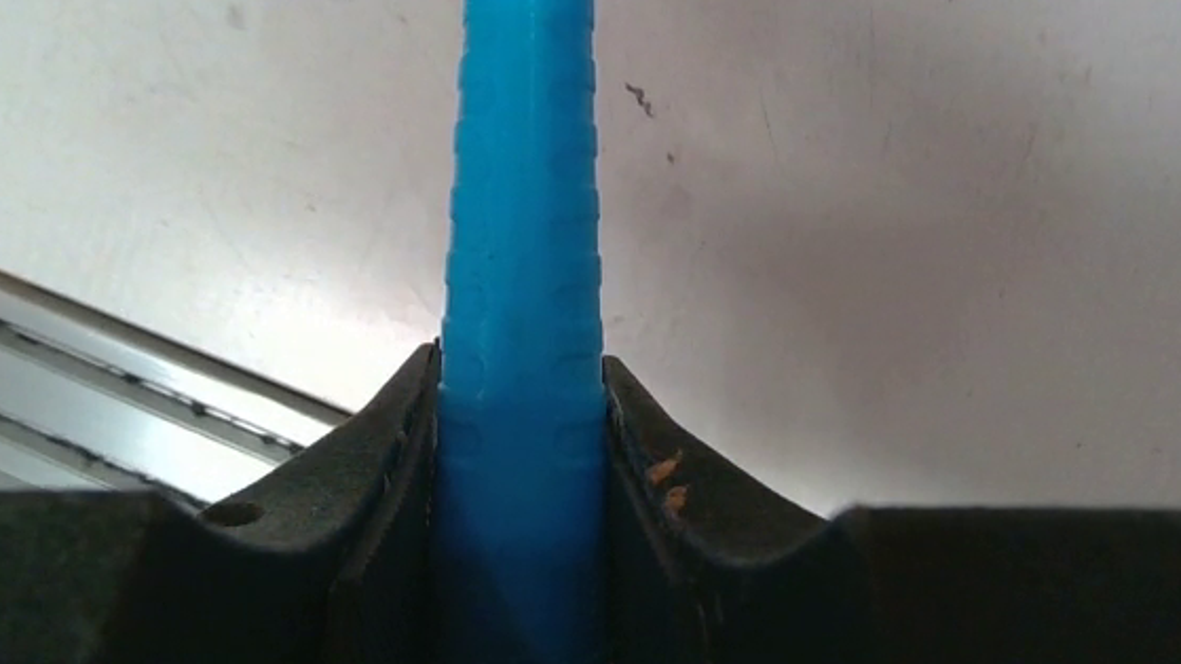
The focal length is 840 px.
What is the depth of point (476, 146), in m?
0.12
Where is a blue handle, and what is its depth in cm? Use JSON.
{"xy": [518, 550], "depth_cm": 10.1}
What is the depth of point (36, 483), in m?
0.28
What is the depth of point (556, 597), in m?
0.10
